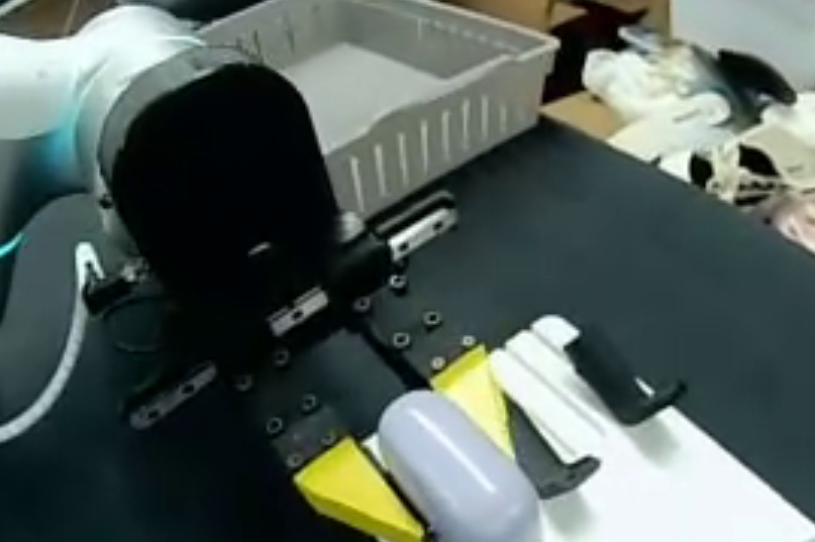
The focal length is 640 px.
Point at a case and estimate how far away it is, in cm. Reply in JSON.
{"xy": [465, 485], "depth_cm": 14.4}
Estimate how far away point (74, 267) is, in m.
0.444
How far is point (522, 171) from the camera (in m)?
0.487
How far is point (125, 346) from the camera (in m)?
0.387
